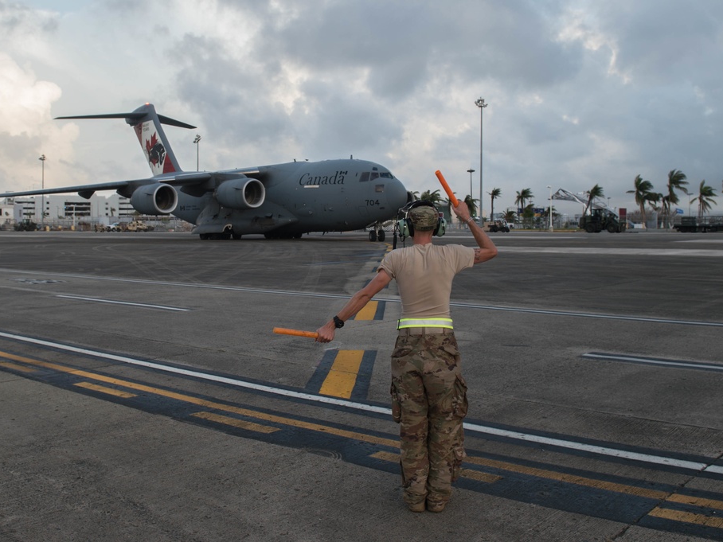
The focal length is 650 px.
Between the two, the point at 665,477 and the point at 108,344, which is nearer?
the point at 665,477

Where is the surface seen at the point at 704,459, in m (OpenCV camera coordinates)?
(2.37, 1.30, 4.54)

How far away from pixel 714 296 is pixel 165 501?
12.6m

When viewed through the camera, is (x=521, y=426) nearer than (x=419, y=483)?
No

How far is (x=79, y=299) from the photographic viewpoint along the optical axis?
13.3 m

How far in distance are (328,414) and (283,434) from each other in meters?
0.64

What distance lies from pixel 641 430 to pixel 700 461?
701 mm

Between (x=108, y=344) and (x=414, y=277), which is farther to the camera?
(x=108, y=344)

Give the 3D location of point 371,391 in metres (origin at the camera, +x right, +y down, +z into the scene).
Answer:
(0.10, 1.19, 6.42)

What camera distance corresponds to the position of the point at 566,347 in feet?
27.8

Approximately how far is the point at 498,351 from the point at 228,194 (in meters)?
30.3

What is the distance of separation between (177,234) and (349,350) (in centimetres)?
5945

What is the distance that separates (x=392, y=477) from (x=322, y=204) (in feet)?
104

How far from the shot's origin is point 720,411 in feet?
18.5

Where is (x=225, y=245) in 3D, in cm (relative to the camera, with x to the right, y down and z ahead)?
(-724, -136, 3478)

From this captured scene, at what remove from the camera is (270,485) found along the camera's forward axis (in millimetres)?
4163

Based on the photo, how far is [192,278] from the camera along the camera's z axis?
17.9 meters

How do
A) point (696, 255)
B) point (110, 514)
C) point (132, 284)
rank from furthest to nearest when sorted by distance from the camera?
point (696, 255) → point (132, 284) → point (110, 514)

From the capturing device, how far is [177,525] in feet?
11.9

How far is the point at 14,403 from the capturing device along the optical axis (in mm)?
5946

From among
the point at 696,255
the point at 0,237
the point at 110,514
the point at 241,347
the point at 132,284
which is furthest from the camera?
the point at 0,237

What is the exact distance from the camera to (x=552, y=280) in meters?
16.6

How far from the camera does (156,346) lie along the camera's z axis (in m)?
8.56
